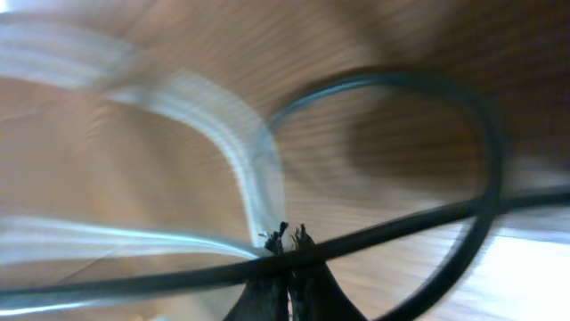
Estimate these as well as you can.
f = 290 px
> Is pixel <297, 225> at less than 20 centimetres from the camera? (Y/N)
Y
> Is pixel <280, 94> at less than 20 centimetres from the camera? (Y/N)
Y
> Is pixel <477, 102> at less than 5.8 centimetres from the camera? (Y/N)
N
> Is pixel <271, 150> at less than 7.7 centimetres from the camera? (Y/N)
N
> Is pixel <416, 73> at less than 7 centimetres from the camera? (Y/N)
N
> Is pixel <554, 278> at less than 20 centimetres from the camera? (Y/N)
Y
